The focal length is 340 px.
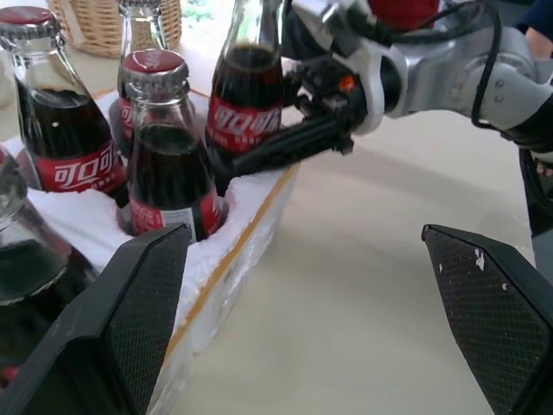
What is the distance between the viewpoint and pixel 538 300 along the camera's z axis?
61 mm

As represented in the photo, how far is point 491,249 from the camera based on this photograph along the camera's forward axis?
0.245 feet

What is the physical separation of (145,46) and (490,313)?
0.26 meters

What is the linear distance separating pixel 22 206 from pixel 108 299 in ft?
0.24

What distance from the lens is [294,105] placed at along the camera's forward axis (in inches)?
10.55

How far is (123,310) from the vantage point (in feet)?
0.20

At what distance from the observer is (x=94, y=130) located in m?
0.20

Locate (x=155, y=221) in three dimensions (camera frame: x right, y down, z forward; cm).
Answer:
(-6.6, 0.7, 18.9)

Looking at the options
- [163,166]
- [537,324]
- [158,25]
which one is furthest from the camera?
[158,25]

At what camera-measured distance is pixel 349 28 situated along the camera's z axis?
22.5 centimetres

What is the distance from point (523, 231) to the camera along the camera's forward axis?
0.37 meters

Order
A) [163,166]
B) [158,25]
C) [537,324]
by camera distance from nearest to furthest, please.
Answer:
[537,324]
[163,166]
[158,25]

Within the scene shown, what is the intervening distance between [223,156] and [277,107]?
0.166ft

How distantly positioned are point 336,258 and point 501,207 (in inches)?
9.36

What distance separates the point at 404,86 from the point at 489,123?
8.3cm

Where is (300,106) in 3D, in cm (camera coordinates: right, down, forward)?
(1.9, -7.9, 26.4)

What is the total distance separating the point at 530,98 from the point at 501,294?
24.3 centimetres

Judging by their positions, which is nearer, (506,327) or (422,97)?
(506,327)

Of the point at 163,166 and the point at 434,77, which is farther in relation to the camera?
the point at 434,77

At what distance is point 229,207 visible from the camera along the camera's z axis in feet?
0.71

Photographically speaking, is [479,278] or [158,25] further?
[158,25]

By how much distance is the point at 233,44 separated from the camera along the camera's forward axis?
8.13 inches

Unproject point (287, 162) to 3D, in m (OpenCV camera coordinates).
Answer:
(0.008, -0.032, 0.236)
